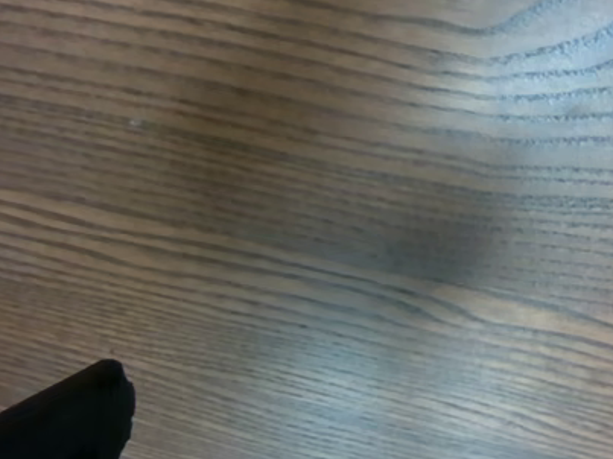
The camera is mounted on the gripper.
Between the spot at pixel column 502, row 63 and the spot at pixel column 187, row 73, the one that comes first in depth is the spot at pixel column 502, row 63.
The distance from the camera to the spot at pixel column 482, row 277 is 7.6 inches.
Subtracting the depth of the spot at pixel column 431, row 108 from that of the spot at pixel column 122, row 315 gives 2.2 inches.
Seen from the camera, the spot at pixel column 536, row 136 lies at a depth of 6.8 inches.
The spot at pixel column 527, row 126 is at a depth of 6.8 inches.
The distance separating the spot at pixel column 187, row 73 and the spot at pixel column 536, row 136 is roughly 5.3 inches.
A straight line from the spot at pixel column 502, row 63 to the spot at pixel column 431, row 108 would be 1.2 inches long.
